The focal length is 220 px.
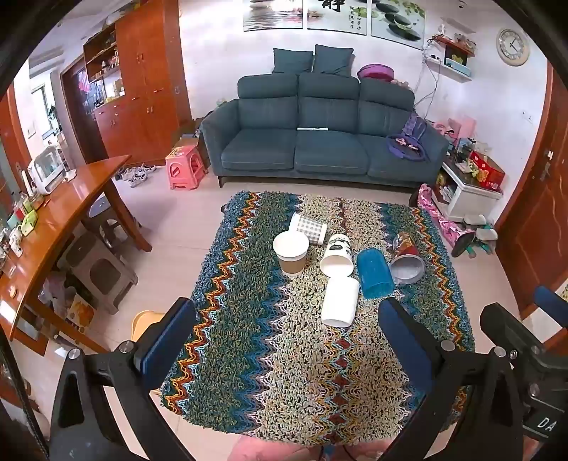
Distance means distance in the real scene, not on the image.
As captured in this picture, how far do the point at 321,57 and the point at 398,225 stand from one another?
1.884 meters

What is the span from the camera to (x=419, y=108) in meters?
1.717

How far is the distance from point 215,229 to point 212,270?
109.4cm

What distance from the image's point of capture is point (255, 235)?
22.34 inches

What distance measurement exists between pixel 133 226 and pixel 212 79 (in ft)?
5.725

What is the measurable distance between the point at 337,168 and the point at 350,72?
1122mm

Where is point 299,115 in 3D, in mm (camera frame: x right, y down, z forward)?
(135, -1162, 1849)

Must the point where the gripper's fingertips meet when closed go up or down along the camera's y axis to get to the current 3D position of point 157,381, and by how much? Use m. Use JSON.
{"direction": "down", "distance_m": 0.024}

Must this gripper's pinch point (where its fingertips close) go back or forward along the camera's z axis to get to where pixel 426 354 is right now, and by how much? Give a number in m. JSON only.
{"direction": "back", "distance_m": 0.070}

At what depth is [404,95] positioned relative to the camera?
1.549 metres

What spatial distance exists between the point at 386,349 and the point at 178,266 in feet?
4.324

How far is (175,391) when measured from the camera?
29.2cm

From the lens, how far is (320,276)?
1.574ft

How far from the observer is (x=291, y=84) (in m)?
1.667

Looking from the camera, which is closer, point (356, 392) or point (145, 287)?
point (356, 392)

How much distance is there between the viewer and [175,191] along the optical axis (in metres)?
1.895

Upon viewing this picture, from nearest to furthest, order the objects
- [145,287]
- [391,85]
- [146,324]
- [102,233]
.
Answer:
[146,324] → [145,287] → [102,233] → [391,85]

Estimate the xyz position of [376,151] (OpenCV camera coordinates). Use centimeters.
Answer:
(74.4, -69.1, 156.9)

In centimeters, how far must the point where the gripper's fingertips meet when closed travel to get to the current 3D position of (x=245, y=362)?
30.2

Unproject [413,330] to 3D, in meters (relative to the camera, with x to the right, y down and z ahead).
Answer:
(0.054, 0.039, 0.075)

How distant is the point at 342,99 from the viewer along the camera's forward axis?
1.707 m

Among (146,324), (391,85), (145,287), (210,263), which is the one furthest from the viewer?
(391,85)

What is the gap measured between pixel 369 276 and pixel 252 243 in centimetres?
29.2

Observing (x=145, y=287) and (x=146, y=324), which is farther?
(x=145, y=287)

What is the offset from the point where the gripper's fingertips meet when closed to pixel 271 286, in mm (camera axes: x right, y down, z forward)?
(-29, 72, 335)

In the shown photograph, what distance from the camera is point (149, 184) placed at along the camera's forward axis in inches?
80.08

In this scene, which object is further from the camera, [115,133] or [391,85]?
[115,133]
